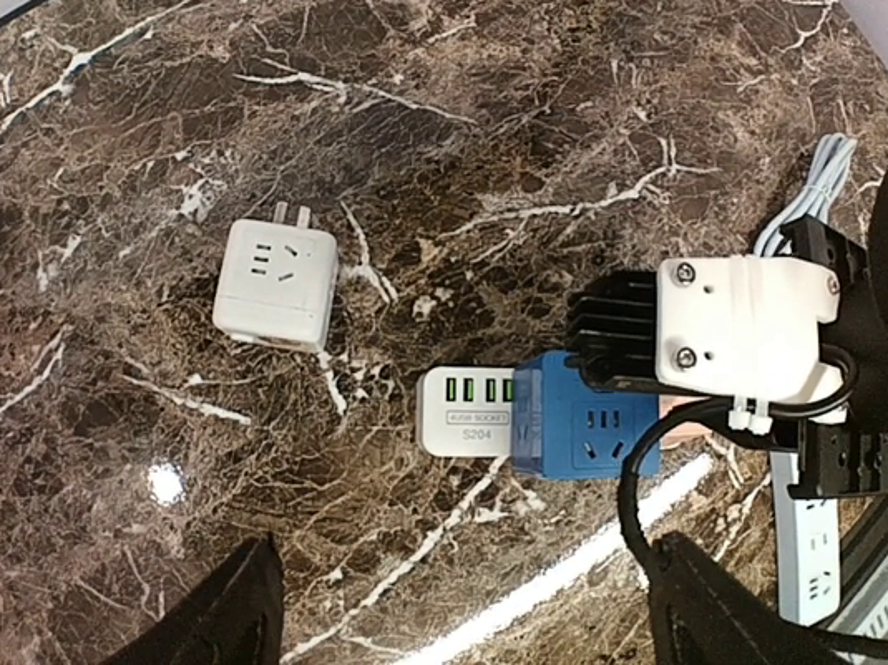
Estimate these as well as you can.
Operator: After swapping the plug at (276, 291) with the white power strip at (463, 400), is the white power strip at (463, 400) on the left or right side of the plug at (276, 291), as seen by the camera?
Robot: left
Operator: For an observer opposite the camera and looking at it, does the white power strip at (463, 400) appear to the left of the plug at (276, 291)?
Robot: yes
